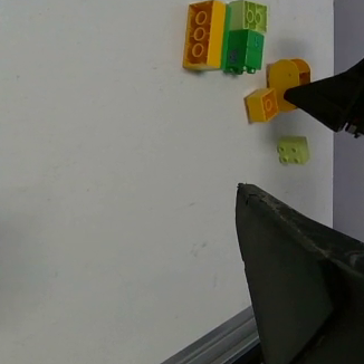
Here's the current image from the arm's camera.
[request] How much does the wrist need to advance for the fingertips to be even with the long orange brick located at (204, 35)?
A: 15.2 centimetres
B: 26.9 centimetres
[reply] B
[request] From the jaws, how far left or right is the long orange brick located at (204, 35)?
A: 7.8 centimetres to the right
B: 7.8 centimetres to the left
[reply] A
